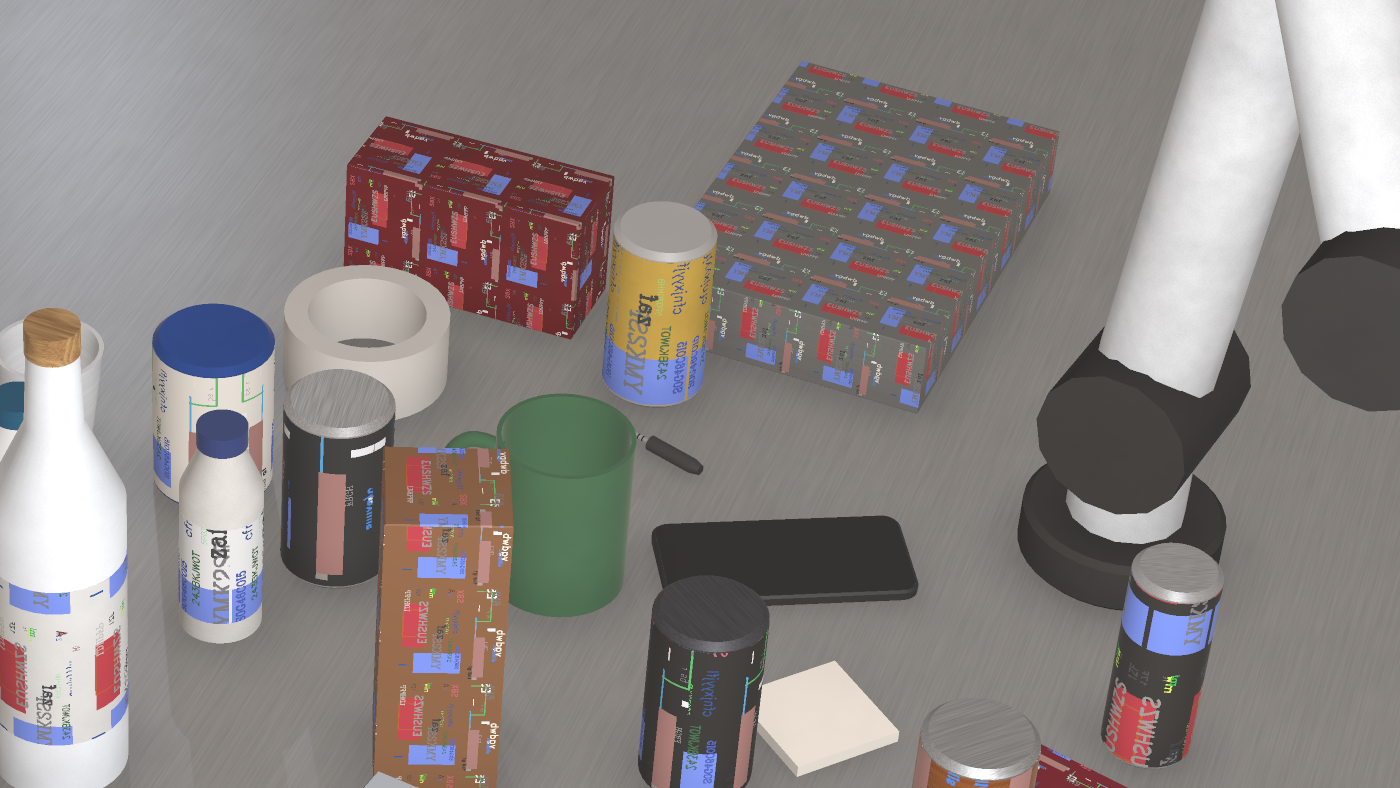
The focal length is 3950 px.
(1) How far from the camera would you say the spot at 492,557 is in m?
Solution: 2.14
(2) How far from the camera would you say the bottle at 221,533 is in m?
Solution: 2.28
(3) How far from the camera would you say the spot at 1236,219 is in m?
Solution: 2.27
(4) How far from the camera would you say the spot at 22,659 is in m?
Solution: 2.16
(5) How far from the camera would you say the spot at 152,418 is in m?
Solution: 2.42
(6) How far from the camera would you say the can at 1161,655 is in m?
Solution: 2.25
(7) closest to cam between the spot at 1187,602 and the spot at 362,208?
Solution: spot at 1187,602
(8) Report the depth value at the spot at 466,757. Give it in m.
Solution: 2.23
